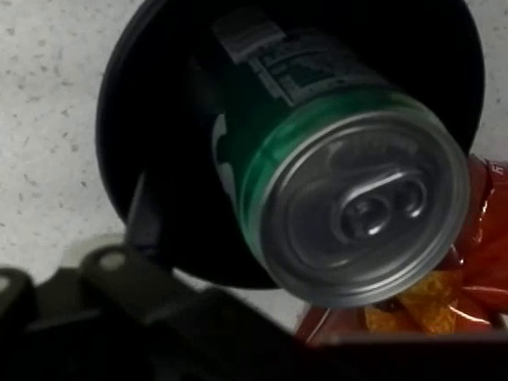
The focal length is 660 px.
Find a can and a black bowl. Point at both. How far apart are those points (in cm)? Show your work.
Can: pixel (340, 159), depth ≈ 15.1 cm
Black bowl: pixel (380, 10), depth ≈ 20.6 cm
Gap in the image plane ≈ 4.9 cm
Depth gap = 20.6 − 15.1 = 5.5 cm
Total distance = √(gap in the image plane² + depth gap²) = √(4.9² + 5.5²) = 7.4 cm
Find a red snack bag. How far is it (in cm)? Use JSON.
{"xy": [493, 289], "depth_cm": 27.0}
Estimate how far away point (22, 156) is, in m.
0.256
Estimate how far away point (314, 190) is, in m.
0.152
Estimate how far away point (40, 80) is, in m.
0.244
